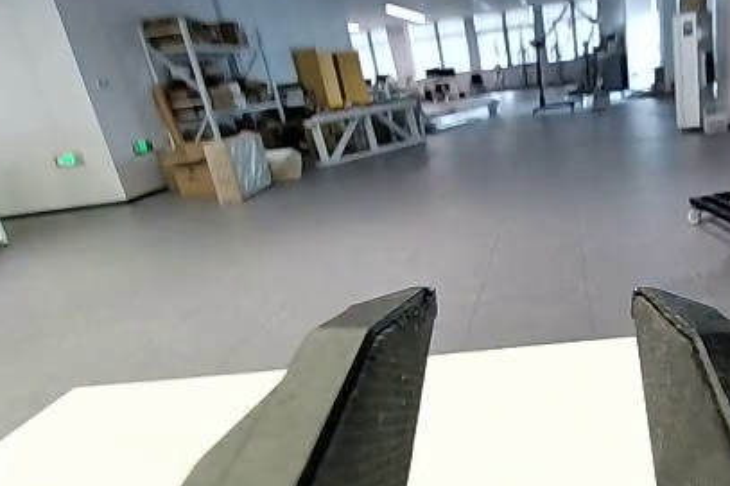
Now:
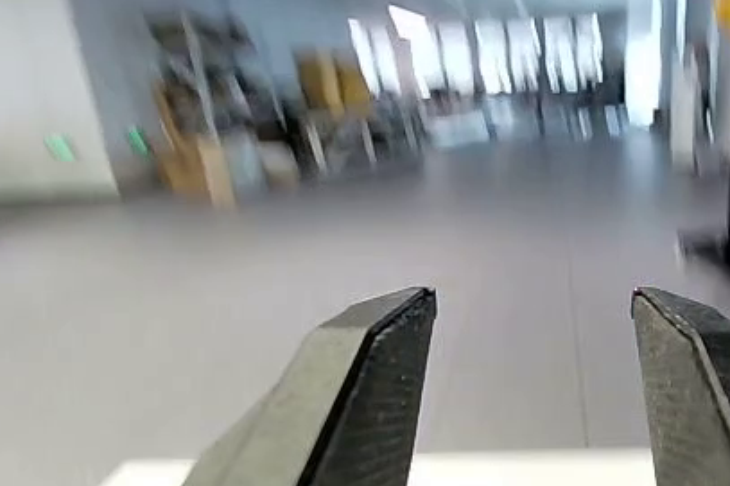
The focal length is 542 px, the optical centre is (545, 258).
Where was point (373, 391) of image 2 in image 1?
on the gripper
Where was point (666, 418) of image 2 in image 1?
on the gripper
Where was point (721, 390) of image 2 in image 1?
on the gripper
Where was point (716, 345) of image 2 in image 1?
on the gripper
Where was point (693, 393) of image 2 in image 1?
on the gripper
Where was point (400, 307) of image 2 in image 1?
on the gripper
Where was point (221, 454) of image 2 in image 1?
on the gripper
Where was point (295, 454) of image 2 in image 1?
on the gripper
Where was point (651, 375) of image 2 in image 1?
on the gripper
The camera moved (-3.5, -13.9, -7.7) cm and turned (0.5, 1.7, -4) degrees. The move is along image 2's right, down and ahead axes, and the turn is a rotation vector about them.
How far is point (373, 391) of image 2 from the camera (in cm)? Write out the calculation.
In image 1: it moves with the camera, so can't triangulate
Estimated depth ~ 7.0 cm
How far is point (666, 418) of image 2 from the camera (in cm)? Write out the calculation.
In image 1: it moves with the camera, so can't triangulate
Estimated depth ~ 8.2 cm
